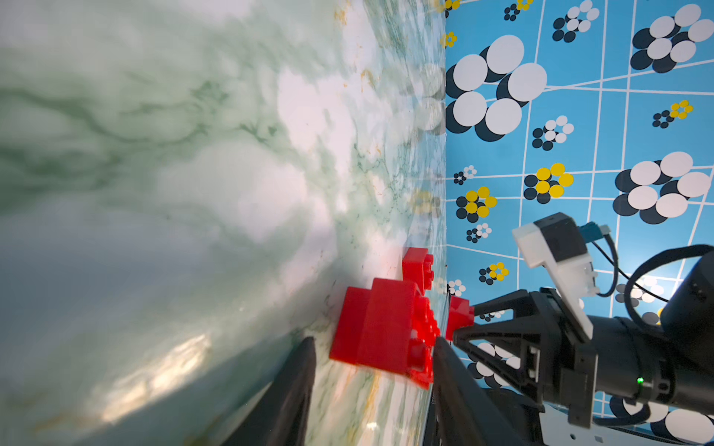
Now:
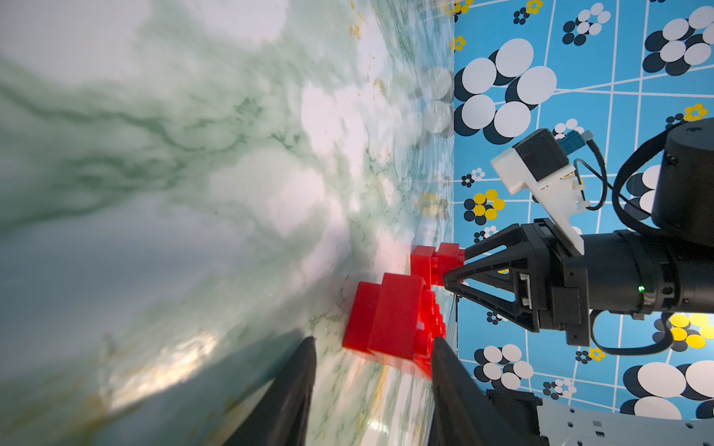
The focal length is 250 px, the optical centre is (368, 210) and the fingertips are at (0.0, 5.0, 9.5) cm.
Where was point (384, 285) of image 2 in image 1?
[374, 291]
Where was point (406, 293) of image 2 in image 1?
[398, 300]
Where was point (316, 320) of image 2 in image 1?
[298, 332]
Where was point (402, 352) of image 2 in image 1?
[395, 366]
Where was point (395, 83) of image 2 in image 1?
[385, 75]
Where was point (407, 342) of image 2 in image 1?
[400, 354]
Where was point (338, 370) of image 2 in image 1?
[325, 384]
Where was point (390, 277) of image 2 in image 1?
[380, 283]
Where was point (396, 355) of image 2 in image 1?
[388, 369]
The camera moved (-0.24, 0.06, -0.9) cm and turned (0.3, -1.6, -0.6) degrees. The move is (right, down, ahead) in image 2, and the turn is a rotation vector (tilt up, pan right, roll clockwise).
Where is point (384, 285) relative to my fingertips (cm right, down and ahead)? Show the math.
Same point in image 1: (374, 291)
Lens distortion: small
With the camera's turn undone = (374, 291) rotated by (-0.3, 1.6, 0.6) degrees = (380, 293)
Shift in y = 293 - 285 = 8 px, too small to triangulate
Estimated depth ~ 11.8 cm
Right of the camera ~ 0.7 cm
Down from the camera ~ 3.3 cm
Offset = (right, down, depth) - fingertips = (0.7, 3.3, 11.8) - (0.0, 5.0, 9.5) = (0.7, -1.7, 2.3) cm
Would closing now pinch that exact spot? no
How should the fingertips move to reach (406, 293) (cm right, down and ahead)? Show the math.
Same point in image 1: (398, 300)
Lens distortion: small
With the camera's turn undone = (398, 300) rotated by (-0.3, 1.6, 0.6) degrees = (404, 302)
Shift in y = 302 - 293 = 9 px, too small to triangulate
Estimated depth ~ 11.3 cm
Right of the camera ~ 1.7 cm
Down from the camera ~ 3.6 cm
Offset = (right, down, depth) - fingertips = (1.7, 3.6, 11.3) - (0.0, 5.0, 9.5) = (1.7, -1.4, 1.8) cm
Would closing now pinch that exact spot? no
